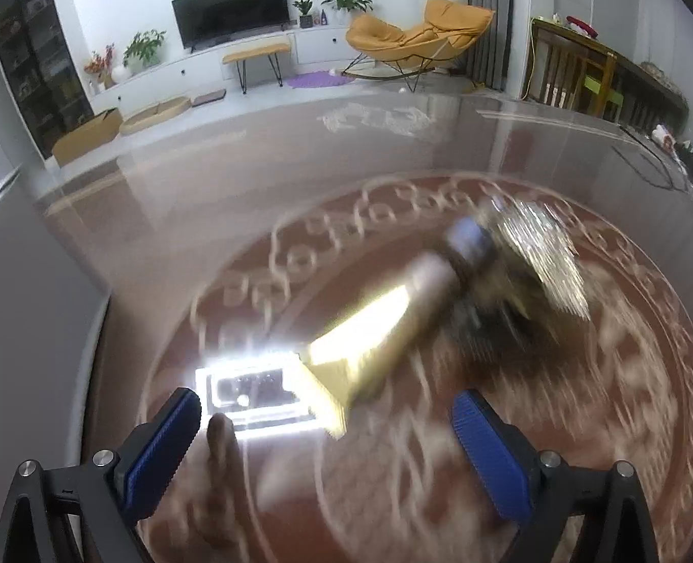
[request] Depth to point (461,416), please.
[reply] Approximately 9.9 cm.
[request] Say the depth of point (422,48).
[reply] Approximately 137.3 cm.
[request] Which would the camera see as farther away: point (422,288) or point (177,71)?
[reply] Point (177,71).
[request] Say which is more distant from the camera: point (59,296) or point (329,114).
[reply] Point (329,114).
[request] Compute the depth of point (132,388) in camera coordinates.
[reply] Approximately 11.8 cm.
